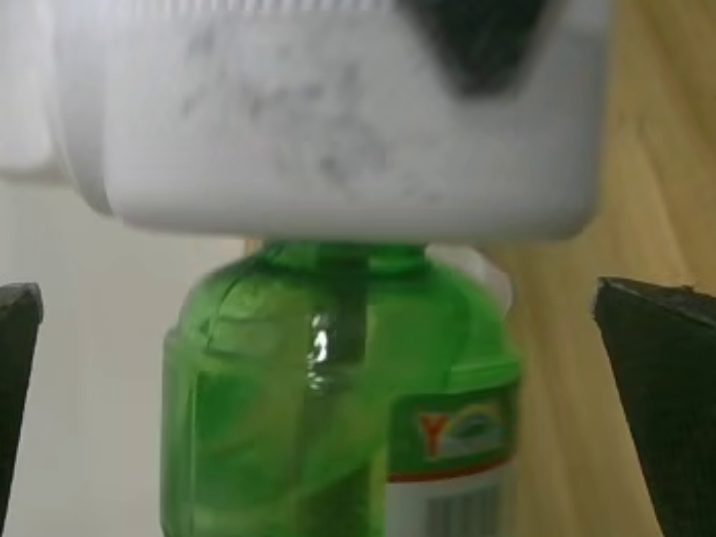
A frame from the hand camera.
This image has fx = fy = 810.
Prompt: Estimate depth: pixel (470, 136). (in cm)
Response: 6.7 centimeters.

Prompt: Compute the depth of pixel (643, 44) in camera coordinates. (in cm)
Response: 28.6 centimeters.

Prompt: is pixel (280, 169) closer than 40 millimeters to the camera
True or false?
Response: False.

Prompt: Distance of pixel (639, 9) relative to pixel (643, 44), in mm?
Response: 17 millimeters.

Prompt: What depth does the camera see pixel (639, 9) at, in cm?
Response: 29.4 centimeters.

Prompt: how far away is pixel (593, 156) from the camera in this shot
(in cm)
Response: 7.7 centimeters.

